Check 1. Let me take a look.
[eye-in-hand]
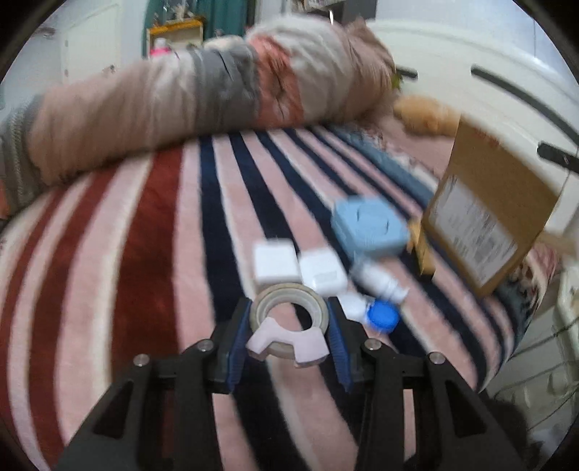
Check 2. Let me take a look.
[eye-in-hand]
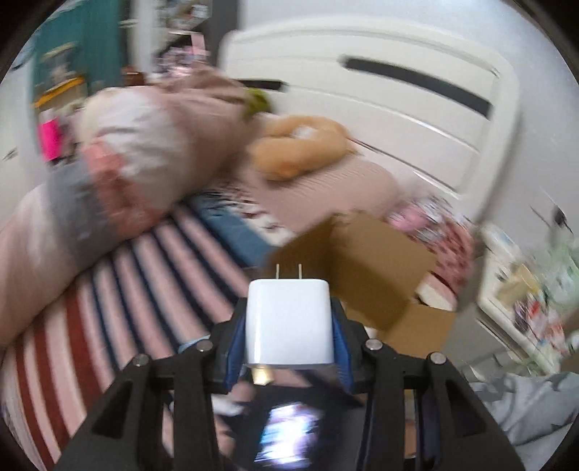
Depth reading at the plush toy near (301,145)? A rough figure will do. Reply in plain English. Roughly 523 millimeters from the viewpoint.
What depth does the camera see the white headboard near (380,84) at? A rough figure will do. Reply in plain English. Estimated at 545 millimeters.
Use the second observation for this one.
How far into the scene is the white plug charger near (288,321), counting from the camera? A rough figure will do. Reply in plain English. Depth: 98 millimeters.
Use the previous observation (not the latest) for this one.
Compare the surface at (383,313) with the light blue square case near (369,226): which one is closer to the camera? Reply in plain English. The surface at (383,313) sits closer.
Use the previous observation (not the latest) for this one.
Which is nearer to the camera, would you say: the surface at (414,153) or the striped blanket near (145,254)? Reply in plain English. I'd say the striped blanket near (145,254).
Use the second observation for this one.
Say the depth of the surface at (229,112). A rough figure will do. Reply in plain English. That's 527 millimeters.
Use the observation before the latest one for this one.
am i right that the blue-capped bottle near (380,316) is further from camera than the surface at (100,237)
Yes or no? no
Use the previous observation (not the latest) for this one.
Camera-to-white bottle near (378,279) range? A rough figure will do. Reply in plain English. Somewhere near 193 millimeters.
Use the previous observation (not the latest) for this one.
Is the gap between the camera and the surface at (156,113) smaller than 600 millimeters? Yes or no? yes
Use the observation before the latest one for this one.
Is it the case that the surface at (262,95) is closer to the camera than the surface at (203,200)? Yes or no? no
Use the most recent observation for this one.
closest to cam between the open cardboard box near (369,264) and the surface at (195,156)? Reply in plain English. The open cardboard box near (369,264) is in front.
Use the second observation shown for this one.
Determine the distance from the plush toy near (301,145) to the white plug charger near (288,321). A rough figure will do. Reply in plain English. Estimated: 514 millimeters.
